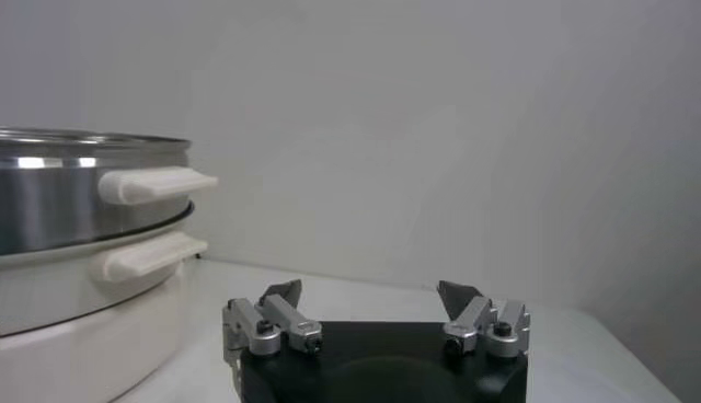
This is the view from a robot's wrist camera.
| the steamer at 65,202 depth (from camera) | 240 mm |
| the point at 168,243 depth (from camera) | 304 mm |
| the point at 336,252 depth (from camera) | 602 mm |
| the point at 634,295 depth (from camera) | 526 mm |
